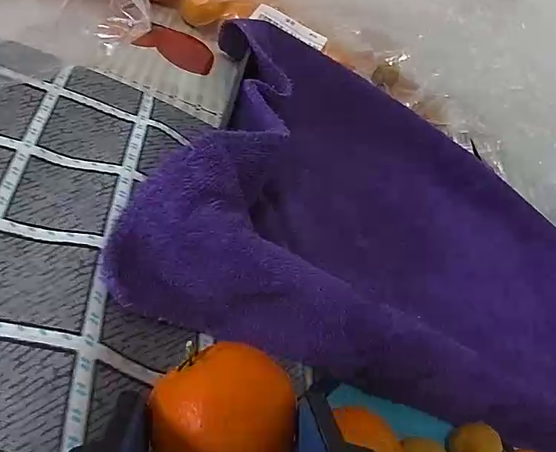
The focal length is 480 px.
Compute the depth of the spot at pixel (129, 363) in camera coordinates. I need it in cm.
It's roughly 13.8 cm from the lens.
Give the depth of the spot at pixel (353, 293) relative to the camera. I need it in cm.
The camera is 15.9 cm from the spot at pixel (353, 293).
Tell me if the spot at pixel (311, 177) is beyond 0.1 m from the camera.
yep
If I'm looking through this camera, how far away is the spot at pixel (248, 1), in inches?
Depth: 13.0 in.
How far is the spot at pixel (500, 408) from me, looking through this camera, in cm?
I'd estimate 19.3 cm.
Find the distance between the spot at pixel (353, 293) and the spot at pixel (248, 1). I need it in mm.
I get 260 mm.
